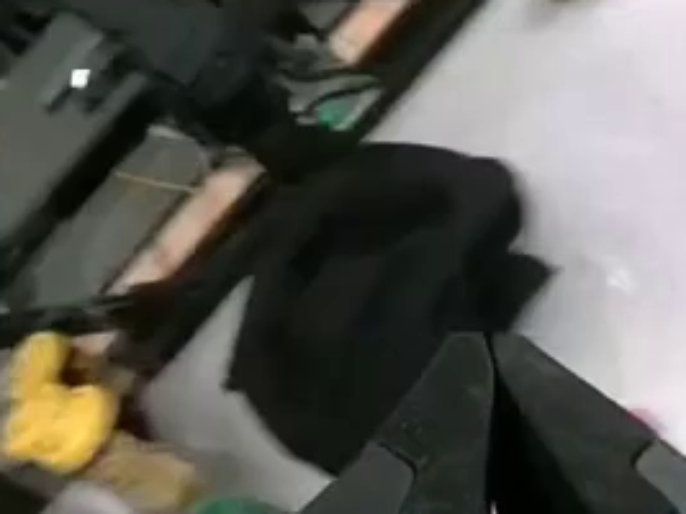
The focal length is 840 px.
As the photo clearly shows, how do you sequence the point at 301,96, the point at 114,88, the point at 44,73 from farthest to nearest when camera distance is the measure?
the point at 44,73 → the point at 114,88 → the point at 301,96

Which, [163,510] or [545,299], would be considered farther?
[163,510]

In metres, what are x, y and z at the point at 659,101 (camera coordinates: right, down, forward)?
(0.177, -0.087, 0.451)

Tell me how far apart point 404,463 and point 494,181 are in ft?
1.204

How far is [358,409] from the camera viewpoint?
405mm

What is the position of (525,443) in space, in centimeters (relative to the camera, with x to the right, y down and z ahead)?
(1.8, 1.8, 8.2)

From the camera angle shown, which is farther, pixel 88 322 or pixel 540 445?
pixel 88 322

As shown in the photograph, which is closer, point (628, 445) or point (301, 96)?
point (628, 445)

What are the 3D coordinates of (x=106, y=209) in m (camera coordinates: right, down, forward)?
(-0.260, -0.054, 0.953)

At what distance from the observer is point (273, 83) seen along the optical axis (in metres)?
0.625

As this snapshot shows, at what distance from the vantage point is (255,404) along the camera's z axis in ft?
1.477

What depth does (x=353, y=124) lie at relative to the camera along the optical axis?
653 mm

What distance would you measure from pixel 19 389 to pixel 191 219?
9.91 inches

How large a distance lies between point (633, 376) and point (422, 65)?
13.78 inches

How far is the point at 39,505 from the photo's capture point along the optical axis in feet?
2.269

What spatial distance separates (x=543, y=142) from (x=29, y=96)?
961mm

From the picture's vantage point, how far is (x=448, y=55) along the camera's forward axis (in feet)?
2.089

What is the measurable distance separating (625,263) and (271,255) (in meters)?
0.211

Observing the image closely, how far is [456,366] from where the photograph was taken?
93mm

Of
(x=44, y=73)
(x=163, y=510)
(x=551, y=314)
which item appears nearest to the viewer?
(x=551, y=314)

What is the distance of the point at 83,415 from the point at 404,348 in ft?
0.678

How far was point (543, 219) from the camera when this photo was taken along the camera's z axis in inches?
18.42

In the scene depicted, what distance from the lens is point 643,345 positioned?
0.377 m
